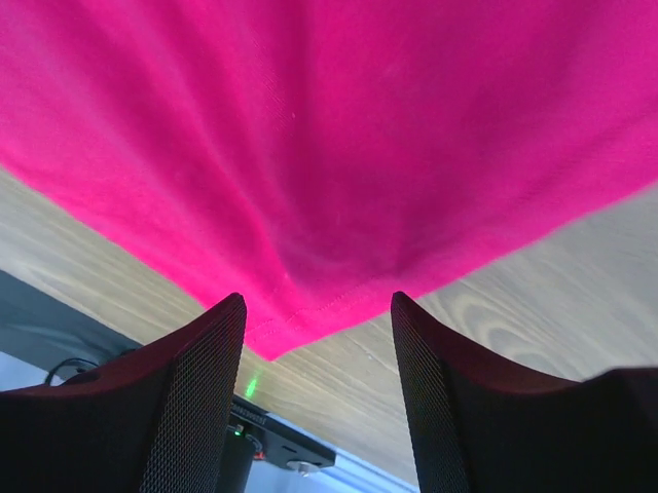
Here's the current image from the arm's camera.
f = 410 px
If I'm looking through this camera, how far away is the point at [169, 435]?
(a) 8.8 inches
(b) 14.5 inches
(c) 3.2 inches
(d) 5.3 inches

c

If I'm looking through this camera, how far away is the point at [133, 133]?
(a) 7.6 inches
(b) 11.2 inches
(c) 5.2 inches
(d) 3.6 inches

c

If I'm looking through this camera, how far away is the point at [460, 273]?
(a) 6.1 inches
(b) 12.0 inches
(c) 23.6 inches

a

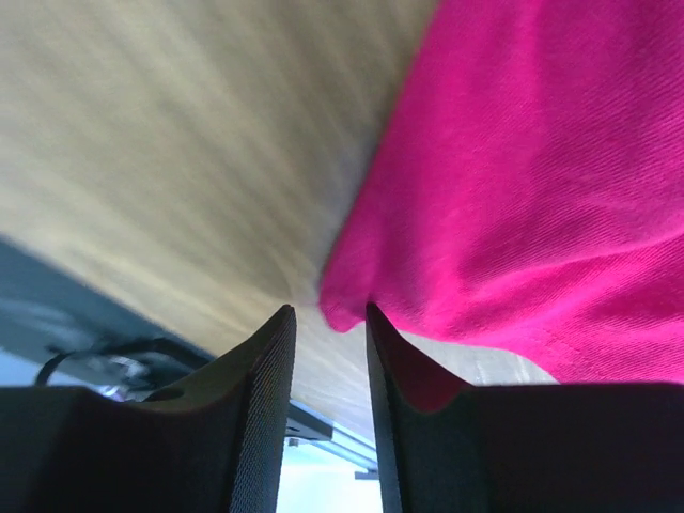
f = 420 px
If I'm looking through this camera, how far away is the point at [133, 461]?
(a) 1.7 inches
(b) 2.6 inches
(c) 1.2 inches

a

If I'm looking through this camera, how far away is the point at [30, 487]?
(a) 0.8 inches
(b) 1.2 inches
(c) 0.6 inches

b

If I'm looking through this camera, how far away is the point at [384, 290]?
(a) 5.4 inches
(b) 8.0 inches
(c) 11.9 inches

a

